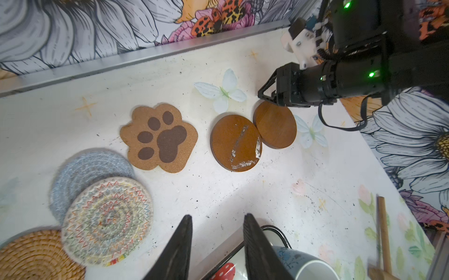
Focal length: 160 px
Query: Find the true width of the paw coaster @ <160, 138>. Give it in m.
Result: 0.114 m
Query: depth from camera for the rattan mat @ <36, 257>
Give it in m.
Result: 0.194 m
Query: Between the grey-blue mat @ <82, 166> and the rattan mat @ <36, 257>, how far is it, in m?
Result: 0.107 m
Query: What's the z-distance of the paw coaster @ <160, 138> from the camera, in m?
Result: 0.276 m
